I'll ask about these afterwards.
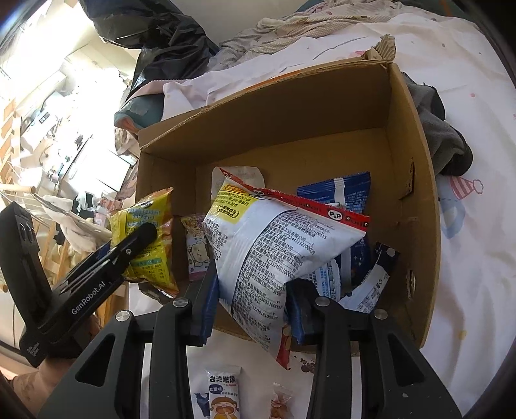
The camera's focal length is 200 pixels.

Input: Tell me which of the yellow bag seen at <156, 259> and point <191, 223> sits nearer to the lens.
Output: The yellow bag seen at <156, 259>
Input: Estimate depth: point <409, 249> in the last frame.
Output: 123 millimetres
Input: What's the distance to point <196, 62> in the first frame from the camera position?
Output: 587 millimetres
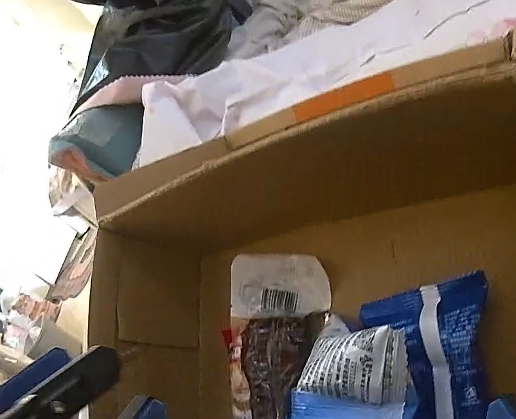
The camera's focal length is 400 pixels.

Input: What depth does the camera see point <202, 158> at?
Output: 386 millimetres
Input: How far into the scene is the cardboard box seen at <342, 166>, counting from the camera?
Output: 196 millimetres
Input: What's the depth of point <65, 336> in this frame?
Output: 1595 millimetres
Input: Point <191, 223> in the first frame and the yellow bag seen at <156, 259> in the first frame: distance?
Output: 118 millimetres
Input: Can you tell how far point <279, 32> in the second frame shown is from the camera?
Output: 1011 millimetres
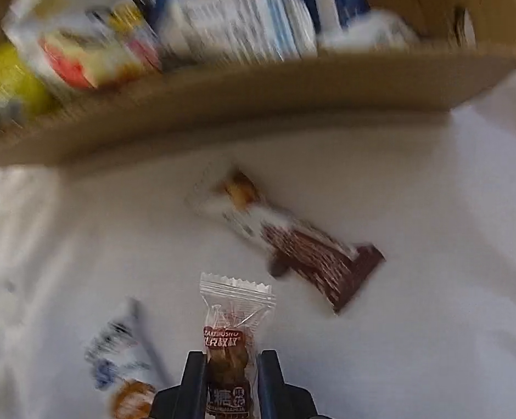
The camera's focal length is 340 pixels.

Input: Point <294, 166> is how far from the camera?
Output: 157 millimetres
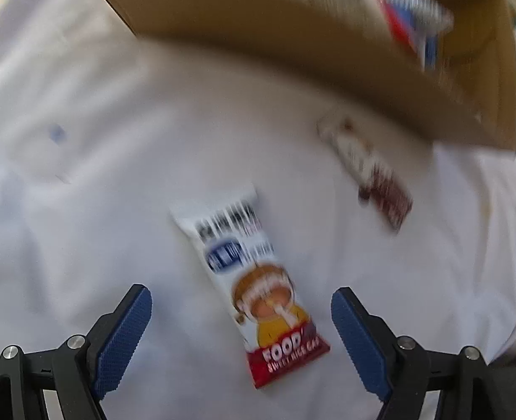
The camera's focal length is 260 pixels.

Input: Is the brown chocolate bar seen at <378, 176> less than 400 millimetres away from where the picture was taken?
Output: Yes
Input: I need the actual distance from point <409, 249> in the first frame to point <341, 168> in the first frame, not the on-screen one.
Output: 106 millimetres
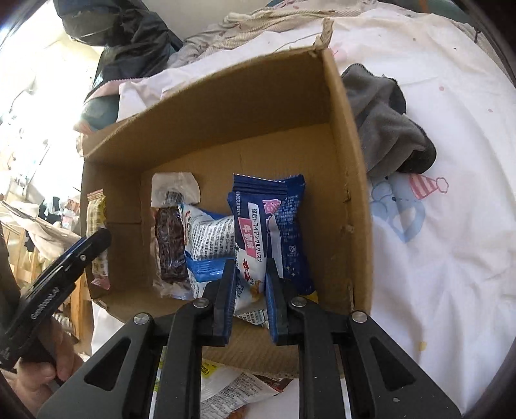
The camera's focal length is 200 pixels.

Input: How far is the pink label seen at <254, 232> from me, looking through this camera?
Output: 115 millimetres
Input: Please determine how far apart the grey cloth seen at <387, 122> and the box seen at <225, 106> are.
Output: 152 millimetres
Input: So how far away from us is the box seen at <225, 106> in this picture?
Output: 138 millimetres
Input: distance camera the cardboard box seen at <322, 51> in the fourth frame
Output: 117 millimetres
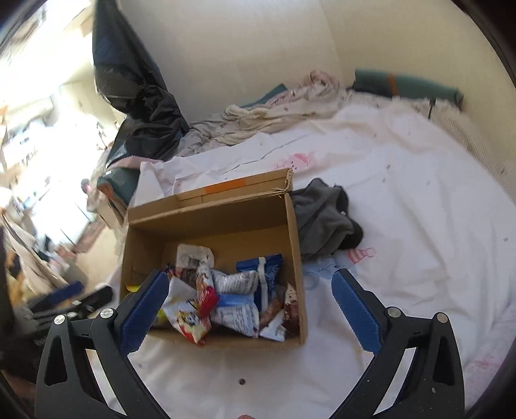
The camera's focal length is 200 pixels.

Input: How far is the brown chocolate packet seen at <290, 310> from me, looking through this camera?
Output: 228 millimetres
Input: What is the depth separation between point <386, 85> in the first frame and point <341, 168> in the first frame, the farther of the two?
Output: 92 millimetres
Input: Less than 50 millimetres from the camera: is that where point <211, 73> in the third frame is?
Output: No
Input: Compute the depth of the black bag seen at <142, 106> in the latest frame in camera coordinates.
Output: 856 millimetres
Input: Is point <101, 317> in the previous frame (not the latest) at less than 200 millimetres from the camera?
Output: No
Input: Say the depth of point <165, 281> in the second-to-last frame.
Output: 221 millimetres
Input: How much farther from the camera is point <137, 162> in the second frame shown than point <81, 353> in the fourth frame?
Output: 537 millimetres
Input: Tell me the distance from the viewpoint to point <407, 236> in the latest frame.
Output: 265 millimetres
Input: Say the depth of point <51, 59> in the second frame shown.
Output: 2848 millimetres
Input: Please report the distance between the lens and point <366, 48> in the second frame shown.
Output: 598 millimetres
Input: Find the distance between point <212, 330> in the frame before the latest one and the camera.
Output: 65 millimetres
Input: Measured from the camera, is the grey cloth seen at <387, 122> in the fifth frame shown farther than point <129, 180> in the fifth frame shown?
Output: No
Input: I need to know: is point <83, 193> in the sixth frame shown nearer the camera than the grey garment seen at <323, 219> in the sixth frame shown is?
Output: No
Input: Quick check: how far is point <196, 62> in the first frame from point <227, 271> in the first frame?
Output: 819 millimetres
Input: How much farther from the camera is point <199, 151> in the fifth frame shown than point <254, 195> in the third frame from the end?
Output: 86 millimetres
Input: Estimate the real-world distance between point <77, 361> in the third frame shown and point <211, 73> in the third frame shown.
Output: 168 millimetres
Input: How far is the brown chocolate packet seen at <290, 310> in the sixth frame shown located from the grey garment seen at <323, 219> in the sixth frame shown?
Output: 160 millimetres
